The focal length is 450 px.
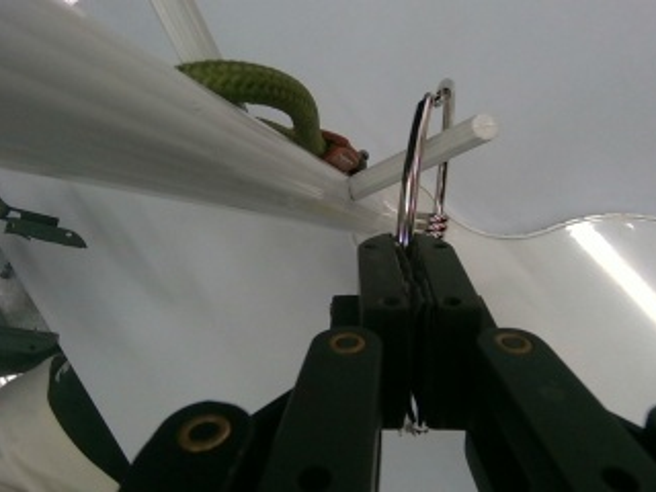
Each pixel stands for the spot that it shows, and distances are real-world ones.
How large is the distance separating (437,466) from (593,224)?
168 millimetres

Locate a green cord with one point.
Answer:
(259, 87)

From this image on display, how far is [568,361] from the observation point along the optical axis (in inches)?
9.06

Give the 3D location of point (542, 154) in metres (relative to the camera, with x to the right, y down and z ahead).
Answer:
(0.123, -0.052, 0.246)

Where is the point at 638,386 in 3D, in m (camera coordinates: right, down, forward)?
(0.161, 0.073, 0.218)

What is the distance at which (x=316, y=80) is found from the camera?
295 mm

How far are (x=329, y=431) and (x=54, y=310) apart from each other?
386 mm

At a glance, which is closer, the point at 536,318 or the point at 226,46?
the point at 536,318

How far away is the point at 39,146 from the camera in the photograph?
53 millimetres

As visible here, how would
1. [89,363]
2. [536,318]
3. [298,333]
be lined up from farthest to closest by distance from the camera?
[89,363]
[298,333]
[536,318]

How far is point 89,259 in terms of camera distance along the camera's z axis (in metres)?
0.359

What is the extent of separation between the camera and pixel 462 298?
0.263 ft

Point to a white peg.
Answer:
(454,140)

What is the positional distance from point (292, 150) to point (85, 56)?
0.182ft

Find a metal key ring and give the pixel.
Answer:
(411, 162)

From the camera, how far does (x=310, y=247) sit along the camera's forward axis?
296 millimetres

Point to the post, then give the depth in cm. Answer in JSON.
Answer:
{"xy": [136, 113], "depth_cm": 5.9}

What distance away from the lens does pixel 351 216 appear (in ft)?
0.499

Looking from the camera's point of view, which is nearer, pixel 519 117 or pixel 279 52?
pixel 519 117

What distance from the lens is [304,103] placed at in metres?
0.104

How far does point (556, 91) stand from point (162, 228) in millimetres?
277
